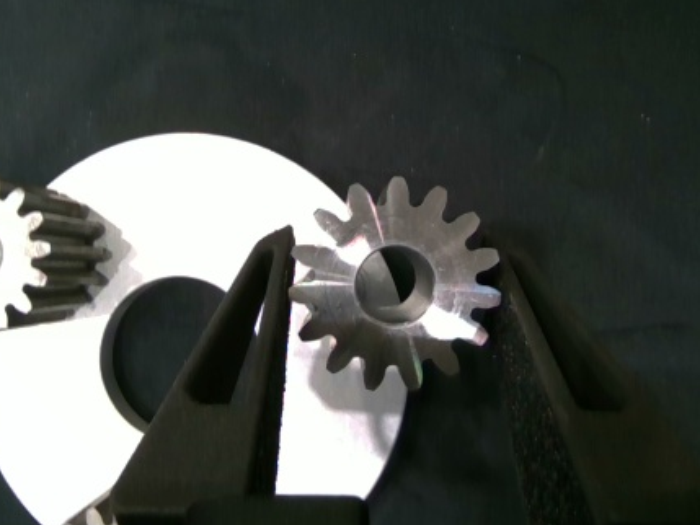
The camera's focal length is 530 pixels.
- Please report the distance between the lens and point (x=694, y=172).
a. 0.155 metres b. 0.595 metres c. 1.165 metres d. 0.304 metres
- a
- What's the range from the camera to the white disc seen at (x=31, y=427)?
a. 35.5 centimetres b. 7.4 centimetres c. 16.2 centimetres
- c
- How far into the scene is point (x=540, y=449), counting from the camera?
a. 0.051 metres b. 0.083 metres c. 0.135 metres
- b
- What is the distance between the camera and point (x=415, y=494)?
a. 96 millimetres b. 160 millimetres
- b
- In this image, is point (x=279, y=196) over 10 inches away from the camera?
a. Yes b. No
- b
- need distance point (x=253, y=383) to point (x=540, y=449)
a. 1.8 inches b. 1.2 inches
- a
